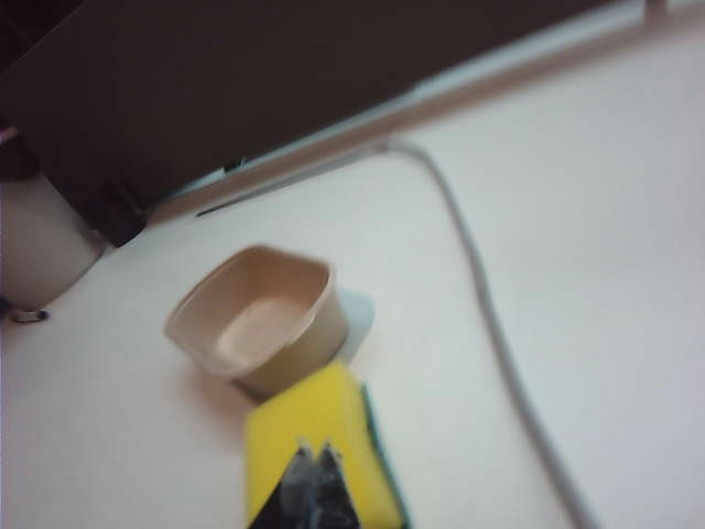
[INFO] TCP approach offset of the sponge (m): 0.128
